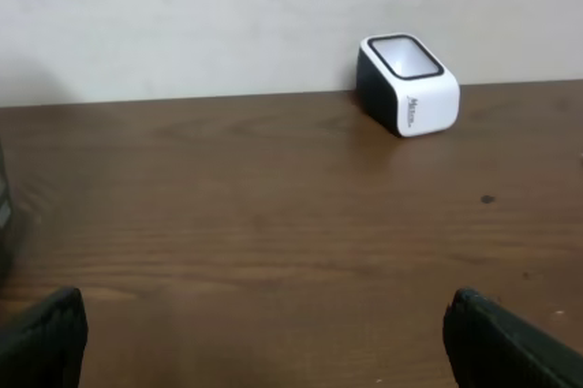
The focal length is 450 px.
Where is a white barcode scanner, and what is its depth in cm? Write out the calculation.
Location: (406, 85)
Edge pixels: (357, 85), (458, 85)
Size in pixels = 458 - 357 = 101 px
Actual size: about 12.0 cm
Distance = focal length * actual size / size in pixels = 450 * 12.0 / 101 = 53.5 cm
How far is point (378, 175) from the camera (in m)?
0.449
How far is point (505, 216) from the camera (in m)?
0.393
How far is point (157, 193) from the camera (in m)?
0.421
